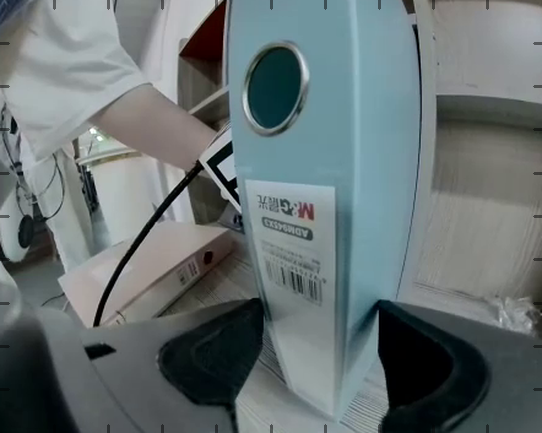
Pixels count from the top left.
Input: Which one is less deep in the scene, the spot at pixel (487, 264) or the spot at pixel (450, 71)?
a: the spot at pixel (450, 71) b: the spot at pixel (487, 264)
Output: a
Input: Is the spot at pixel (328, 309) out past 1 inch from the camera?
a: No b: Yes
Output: b
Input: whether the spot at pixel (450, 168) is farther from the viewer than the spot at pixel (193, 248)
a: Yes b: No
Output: b
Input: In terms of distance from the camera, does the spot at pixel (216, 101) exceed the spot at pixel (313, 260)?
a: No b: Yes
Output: b
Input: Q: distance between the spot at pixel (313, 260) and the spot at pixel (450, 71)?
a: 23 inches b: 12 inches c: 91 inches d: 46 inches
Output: b
